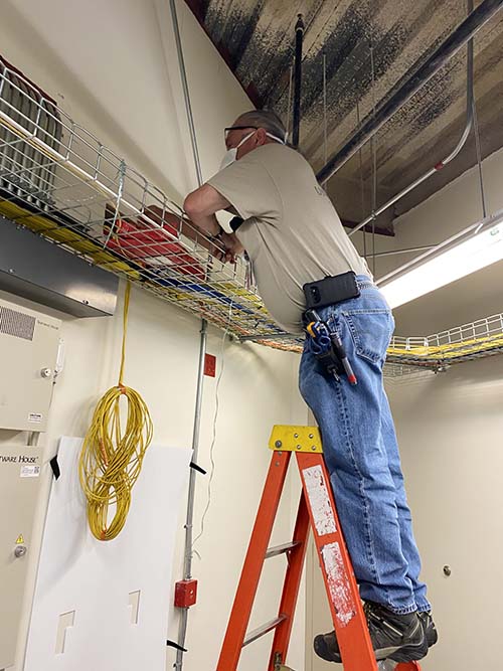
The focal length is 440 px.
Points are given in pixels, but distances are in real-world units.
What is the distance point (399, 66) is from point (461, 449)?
2135 millimetres

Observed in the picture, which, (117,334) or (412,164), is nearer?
(117,334)

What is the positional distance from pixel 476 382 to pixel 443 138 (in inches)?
61.5

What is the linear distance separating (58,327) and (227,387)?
1091 mm

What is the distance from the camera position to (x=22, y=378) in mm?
1195

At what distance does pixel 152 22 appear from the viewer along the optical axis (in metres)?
1.92

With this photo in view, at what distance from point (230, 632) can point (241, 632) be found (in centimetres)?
3

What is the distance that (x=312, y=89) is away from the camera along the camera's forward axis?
2555mm

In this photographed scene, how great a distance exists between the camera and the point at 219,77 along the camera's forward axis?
7.95 feet

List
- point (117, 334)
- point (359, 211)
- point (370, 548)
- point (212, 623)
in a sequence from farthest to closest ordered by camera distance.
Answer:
point (359, 211) > point (212, 623) > point (117, 334) > point (370, 548)

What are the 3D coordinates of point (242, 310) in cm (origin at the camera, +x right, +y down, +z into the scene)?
(-4, -11, 192)

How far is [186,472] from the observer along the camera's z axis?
1.83 m

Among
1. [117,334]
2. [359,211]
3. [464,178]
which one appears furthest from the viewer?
[359,211]

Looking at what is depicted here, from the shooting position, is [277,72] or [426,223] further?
[426,223]

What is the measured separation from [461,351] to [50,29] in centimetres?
226

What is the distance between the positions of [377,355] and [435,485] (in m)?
1.79

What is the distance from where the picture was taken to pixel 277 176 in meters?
1.25

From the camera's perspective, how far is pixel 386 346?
118 centimetres

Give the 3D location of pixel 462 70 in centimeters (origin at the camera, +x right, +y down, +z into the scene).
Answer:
(112, -141, 232)

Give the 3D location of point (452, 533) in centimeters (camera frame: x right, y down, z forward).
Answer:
(111, 109, 240)

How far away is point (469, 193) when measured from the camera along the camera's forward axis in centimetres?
275

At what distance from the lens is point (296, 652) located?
252cm

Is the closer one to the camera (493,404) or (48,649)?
(48,649)
